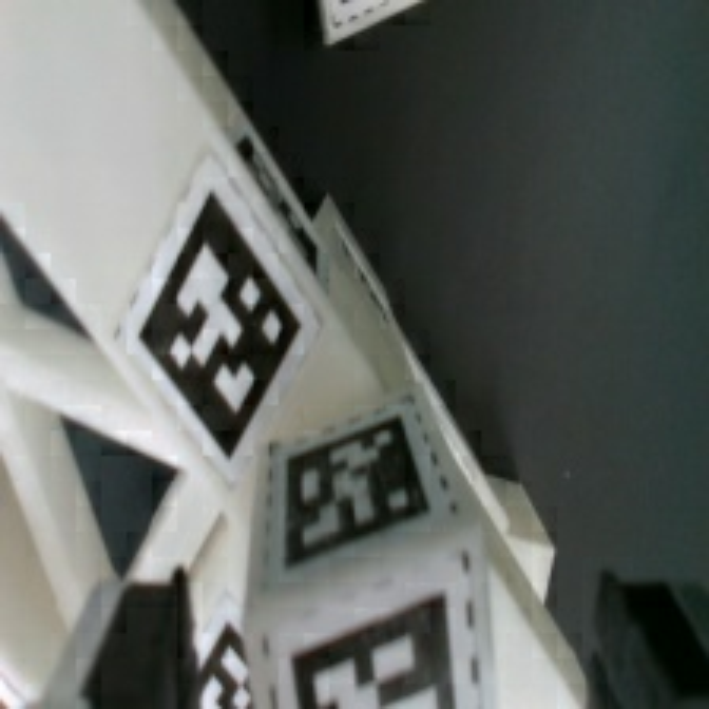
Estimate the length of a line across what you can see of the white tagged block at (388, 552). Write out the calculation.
True size: about 3.0 cm
Opposite edges: (254, 552), (482, 552)
Size in pixels = 482 - 254 = 228 px
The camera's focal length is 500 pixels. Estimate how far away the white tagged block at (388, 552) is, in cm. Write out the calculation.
Distance from the camera = focal length * true size / size in pixels = 500 * 3.0 / 228 = 6.6 cm
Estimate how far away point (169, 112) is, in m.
0.081
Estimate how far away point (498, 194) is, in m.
0.192
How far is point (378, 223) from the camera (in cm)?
18.9
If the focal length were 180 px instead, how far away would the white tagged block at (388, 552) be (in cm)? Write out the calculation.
Distance from the camera = focal length * true size / size in pixels = 180 * 3.0 / 228 = 2.4 cm
